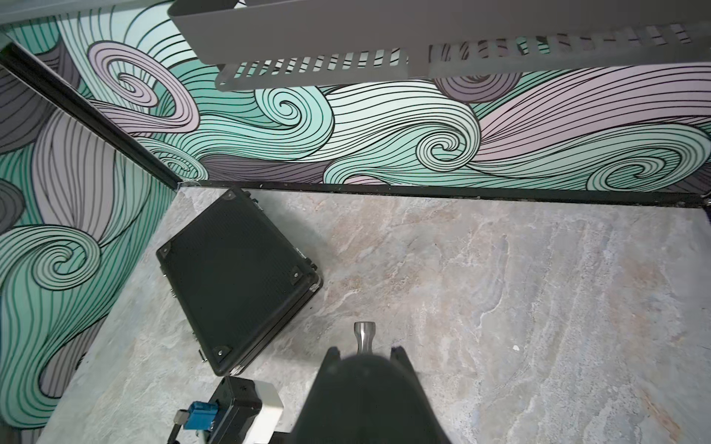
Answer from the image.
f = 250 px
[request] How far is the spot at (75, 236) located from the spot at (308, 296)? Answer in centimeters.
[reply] That's roughly 53.5 cm.
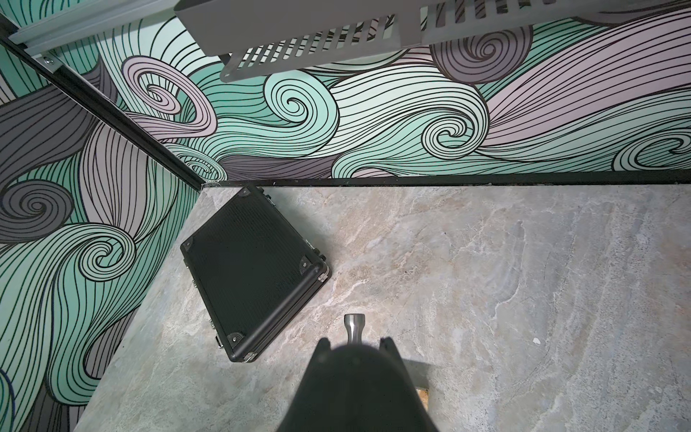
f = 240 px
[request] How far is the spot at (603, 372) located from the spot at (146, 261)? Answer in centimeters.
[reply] That's roughly 94.1 cm.
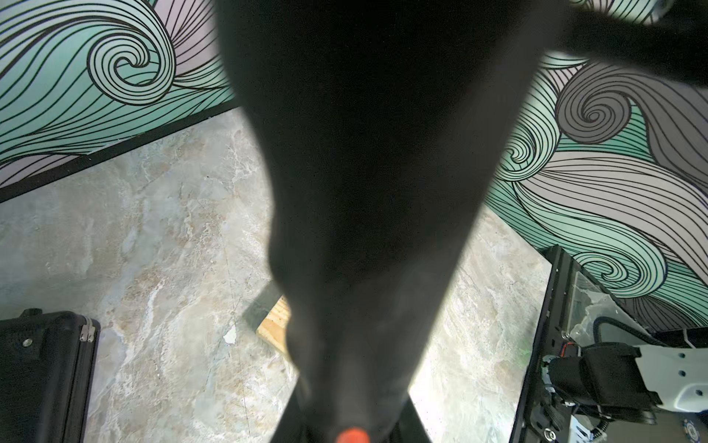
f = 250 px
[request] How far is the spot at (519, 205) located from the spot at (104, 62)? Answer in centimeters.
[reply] That's roughly 83.6 cm.
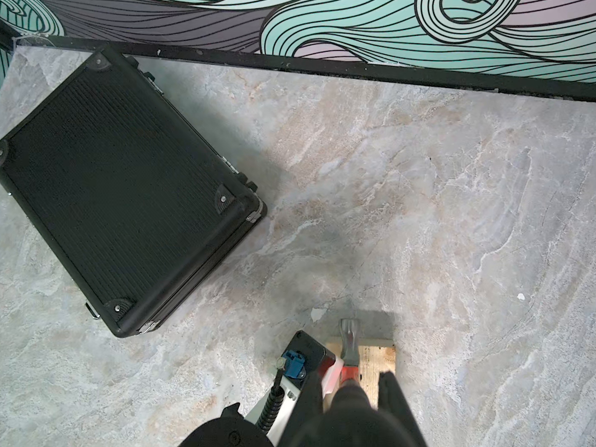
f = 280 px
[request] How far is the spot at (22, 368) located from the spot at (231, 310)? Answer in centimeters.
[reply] That's roughly 28.9 cm.
